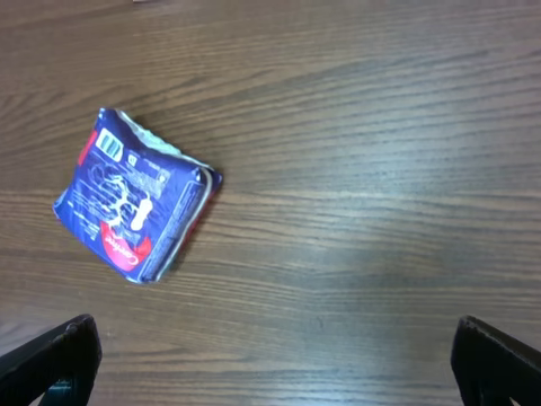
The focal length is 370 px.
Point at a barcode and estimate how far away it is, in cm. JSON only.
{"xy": [108, 142], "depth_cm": 34.1}
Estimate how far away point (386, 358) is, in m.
0.324
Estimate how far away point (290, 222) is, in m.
0.353
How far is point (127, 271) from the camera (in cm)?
34.3
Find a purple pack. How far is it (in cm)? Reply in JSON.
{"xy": [131, 203], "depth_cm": 33.5}
